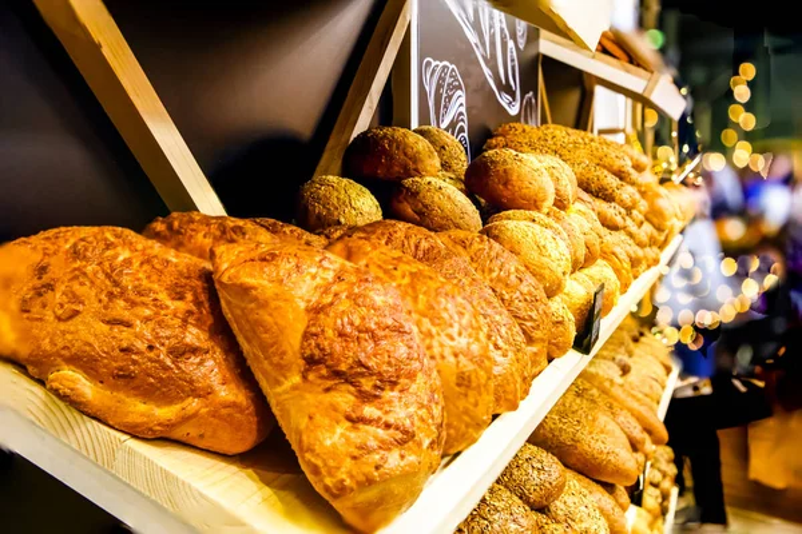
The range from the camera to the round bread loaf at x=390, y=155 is 129.4 centimeters.
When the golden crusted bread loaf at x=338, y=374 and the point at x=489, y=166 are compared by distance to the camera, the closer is the golden crusted bread loaf at x=338, y=374.
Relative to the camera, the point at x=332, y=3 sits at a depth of 137.6 centimeters.
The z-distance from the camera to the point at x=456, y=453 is 97.1 centimeters.
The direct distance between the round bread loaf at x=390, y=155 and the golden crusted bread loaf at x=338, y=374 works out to 50.9 centimeters.
